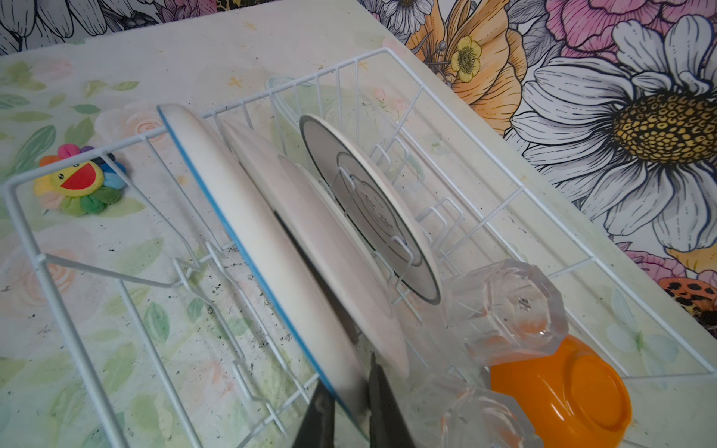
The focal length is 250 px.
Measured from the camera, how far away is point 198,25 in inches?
15.84

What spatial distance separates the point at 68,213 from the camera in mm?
250

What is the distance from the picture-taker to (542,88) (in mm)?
388

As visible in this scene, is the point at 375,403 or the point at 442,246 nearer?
the point at 375,403

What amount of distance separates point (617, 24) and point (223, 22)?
1.819ft

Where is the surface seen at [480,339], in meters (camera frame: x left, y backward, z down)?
(-0.103, -0.199, 0.076)

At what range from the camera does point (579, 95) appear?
361 millimetres

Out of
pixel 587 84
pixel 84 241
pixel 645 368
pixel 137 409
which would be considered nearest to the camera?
pixel 137 409

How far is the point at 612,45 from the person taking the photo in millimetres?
317

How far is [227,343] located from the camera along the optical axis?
9.40 inches

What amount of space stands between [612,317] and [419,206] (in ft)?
0.983

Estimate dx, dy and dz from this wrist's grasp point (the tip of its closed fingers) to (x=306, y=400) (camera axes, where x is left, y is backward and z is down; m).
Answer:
(0.040, -0.136, 0.089)

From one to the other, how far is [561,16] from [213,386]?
58.4 cm

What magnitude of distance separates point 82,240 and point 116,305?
0.249ft

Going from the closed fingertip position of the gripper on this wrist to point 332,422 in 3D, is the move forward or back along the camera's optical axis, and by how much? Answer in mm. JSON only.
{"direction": "back", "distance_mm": 20}

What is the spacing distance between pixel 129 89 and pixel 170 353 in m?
0.324

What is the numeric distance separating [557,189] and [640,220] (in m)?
0.111

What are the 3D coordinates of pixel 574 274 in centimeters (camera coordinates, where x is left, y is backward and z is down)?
(-31.8, -35.7, 4.9)

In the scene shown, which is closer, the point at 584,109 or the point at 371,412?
the point at 371,412

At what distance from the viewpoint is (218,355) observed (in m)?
0.233

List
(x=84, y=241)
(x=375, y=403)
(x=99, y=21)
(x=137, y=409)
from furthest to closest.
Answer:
1. (x=99, y=21)
2. (x=84, y=241)
3. (x=137, y=409)
4. (x=375, y=403)

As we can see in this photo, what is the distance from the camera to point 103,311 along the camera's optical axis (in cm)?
22.9

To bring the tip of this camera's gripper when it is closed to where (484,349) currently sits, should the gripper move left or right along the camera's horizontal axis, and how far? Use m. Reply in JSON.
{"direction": "right", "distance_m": 0.109}

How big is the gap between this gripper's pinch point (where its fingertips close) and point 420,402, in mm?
117

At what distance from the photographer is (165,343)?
22.9cm

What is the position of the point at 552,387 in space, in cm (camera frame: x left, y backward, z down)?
(-17.0, -21.1, 11.8)
